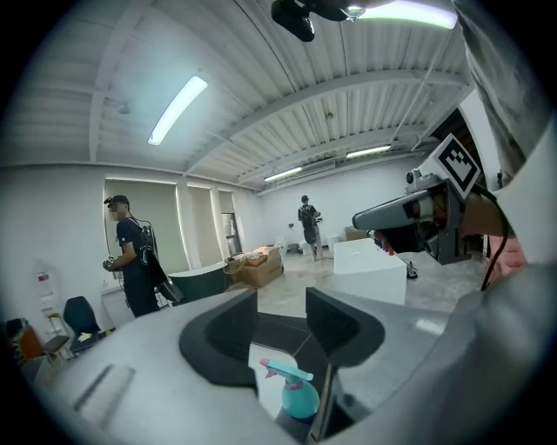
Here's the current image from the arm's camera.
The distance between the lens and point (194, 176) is 9.5 feet.
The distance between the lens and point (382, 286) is 3.4 feet.
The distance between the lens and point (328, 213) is 14.0 feet.
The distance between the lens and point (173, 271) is 7.0 feet.
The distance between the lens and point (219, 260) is 10.9 feet.
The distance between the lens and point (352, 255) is 5.5 feet.
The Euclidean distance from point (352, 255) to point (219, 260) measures 10.4 feet.
